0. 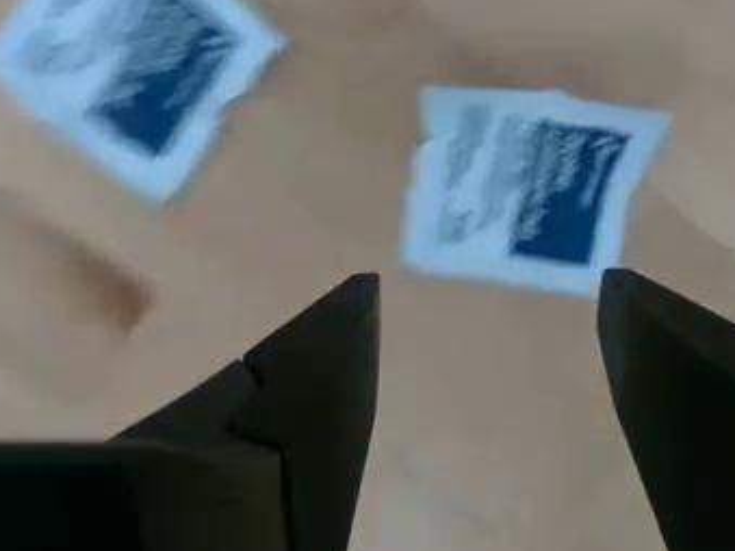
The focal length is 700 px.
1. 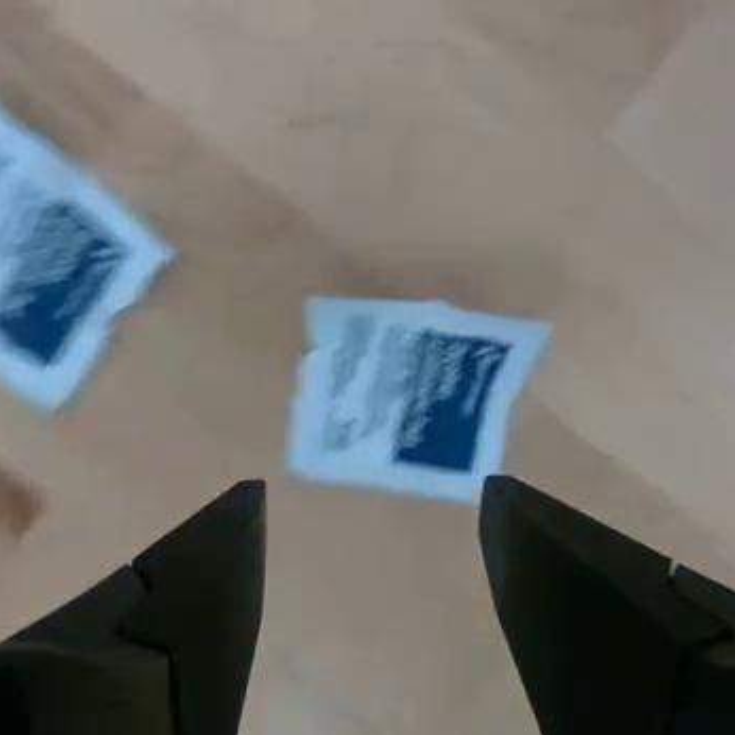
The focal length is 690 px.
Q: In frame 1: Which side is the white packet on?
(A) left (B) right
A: A
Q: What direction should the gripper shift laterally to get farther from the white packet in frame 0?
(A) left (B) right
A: B
